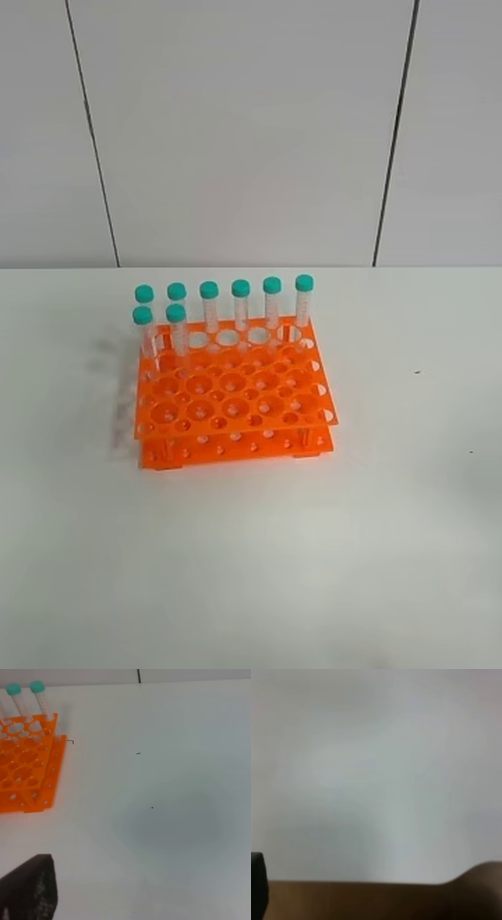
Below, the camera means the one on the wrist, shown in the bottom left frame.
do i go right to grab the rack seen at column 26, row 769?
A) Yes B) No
B

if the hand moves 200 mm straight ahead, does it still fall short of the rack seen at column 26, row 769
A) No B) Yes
B

